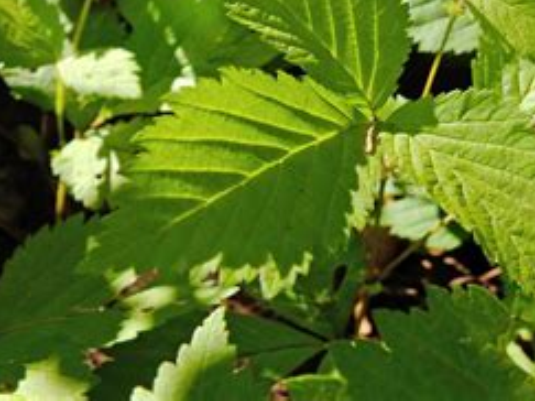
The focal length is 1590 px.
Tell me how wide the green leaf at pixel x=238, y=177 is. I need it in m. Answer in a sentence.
The estimated width of the green leaf at pixel x=238, y=177 is 0.034m.
